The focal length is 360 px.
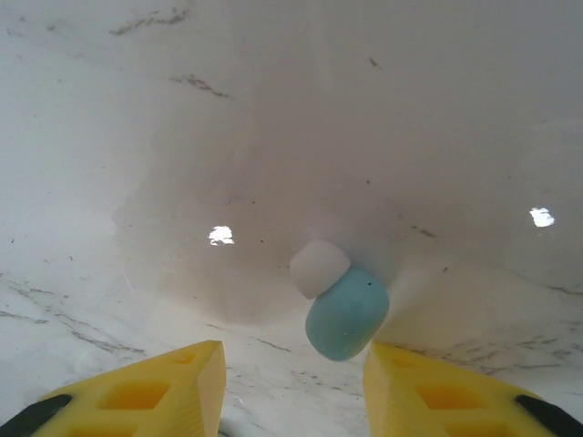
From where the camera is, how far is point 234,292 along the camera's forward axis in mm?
94

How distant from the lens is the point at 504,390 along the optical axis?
6.5cm

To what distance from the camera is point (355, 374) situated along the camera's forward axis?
0.320ft

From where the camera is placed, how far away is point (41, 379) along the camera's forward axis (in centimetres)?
15.4

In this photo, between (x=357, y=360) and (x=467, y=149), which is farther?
(x=357, y=360)

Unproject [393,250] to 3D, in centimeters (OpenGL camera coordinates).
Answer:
(2.1, -0.6, -7.5)

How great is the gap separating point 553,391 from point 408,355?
0.115 feet

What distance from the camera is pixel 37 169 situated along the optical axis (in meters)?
0.090

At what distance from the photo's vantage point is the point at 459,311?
0.255ft

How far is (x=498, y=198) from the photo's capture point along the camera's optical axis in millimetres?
63

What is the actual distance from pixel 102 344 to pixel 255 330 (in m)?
0.064

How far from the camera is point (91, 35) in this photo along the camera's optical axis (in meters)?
0.068

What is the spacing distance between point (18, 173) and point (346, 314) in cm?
9.0

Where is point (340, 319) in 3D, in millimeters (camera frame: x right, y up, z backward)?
(10, -20, -75)

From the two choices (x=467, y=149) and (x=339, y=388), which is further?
(x=339, y=388)

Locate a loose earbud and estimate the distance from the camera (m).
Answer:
[318, 268], 0.082 m

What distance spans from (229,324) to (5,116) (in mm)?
75

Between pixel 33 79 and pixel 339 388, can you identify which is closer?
pixel 33 79
